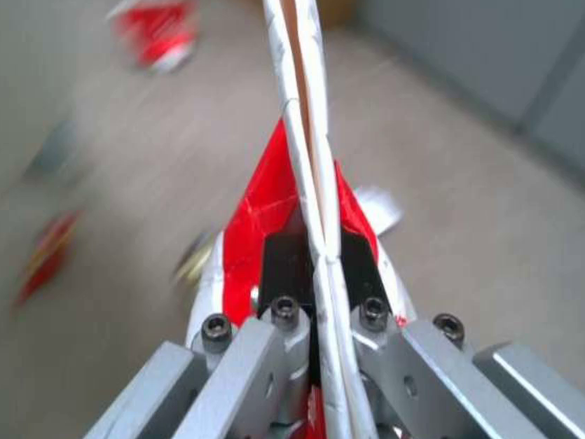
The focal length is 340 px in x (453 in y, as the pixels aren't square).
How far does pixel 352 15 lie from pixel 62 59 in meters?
0.795

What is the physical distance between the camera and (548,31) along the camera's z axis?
0.799 metres

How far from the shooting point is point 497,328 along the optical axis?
53.6 cm

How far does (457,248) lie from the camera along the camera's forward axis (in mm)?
639

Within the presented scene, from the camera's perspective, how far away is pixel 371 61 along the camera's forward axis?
1065 millimetres

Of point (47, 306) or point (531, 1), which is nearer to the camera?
point (47, 306)

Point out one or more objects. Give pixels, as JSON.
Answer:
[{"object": "flattened red-and-white paper cup", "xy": [261, 205]}]

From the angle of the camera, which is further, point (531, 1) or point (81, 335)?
point (531, 1)

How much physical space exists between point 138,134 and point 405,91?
770mm

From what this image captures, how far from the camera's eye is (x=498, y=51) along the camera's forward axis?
0.867 meters

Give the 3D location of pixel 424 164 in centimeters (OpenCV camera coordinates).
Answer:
(31.2, -9.8, 81.7)

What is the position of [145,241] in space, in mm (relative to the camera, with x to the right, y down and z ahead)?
(-194, 21, 437)

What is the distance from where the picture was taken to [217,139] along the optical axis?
2.018ft

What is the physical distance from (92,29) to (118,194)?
41.7cm

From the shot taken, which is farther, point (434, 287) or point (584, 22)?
point (584, 22)

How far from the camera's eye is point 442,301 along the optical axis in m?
0.535

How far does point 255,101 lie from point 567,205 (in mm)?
806

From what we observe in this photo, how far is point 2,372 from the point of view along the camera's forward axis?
0.305 meters
